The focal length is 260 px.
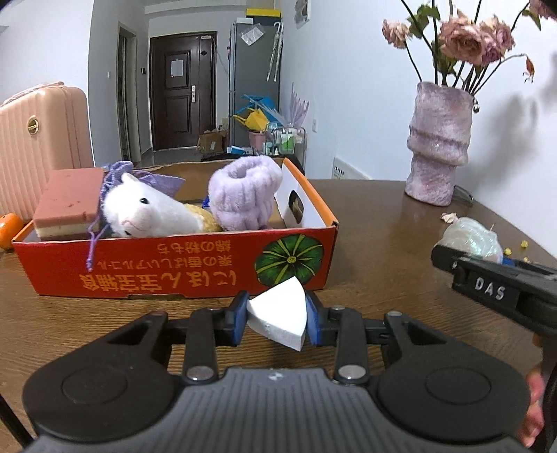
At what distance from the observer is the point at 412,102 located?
0.73 metres

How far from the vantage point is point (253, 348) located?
0.601 ft

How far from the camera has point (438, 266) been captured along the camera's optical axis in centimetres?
17.4

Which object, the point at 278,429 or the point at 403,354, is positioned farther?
the point at 403,354

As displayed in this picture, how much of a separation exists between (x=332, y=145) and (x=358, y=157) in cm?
31.4

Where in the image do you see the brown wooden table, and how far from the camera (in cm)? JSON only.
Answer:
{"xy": [376, 244], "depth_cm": 32.1}

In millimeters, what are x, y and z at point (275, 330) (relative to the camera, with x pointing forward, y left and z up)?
(123, 1, -48)

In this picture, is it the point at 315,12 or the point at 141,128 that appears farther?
the point at 141,128

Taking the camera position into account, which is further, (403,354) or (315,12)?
(315,12)

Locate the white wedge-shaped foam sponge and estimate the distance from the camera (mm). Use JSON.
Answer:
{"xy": [279, 315], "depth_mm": 127}

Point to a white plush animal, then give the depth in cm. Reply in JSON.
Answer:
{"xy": [146, 213], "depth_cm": 16.8}

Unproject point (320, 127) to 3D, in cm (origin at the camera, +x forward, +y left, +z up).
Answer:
(158.6, -28.0, 68.6)

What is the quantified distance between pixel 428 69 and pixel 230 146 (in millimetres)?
2478

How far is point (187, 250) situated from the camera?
0.19 metres

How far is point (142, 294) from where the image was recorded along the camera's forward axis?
21.0 cm

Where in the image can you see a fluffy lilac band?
(244, 199)

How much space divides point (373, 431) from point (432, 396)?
0.060 feet

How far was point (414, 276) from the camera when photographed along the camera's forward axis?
263 mm

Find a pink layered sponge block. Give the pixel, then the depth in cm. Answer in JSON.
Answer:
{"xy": [68, 206], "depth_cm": 18.4}

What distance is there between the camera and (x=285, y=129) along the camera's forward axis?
1781 millimetres

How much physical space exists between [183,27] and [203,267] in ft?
15.61

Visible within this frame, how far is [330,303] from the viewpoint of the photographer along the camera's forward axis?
22.8 centimetres
